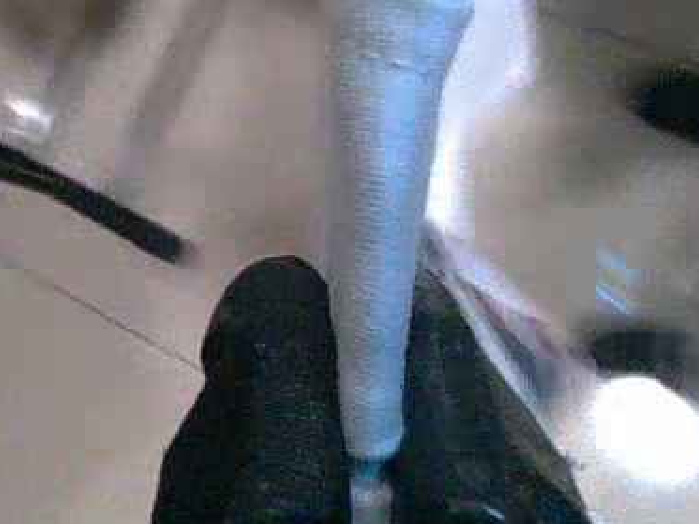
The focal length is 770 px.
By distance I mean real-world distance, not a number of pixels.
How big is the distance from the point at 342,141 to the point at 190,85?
2.975 feet

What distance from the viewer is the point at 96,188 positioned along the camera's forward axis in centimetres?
93.7

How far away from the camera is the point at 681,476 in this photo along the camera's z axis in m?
0.806

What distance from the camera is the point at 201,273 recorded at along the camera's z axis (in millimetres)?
892

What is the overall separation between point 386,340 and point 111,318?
893mm

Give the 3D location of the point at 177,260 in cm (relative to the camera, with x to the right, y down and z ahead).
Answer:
(-20.7, 0.0, 89.8)

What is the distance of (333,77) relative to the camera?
0.062m

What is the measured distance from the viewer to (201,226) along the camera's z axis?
2.974 ft

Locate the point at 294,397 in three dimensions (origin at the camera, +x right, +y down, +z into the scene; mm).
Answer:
(-5, 12, 64)

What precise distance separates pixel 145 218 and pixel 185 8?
272 mm

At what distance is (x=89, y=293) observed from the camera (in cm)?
91.2

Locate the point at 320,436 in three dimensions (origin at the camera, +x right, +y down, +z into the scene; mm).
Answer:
(-3, 15, 63)

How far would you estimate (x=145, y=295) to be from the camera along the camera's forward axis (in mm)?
901

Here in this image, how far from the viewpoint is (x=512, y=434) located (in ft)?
0.214

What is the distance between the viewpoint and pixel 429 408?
6.5cm
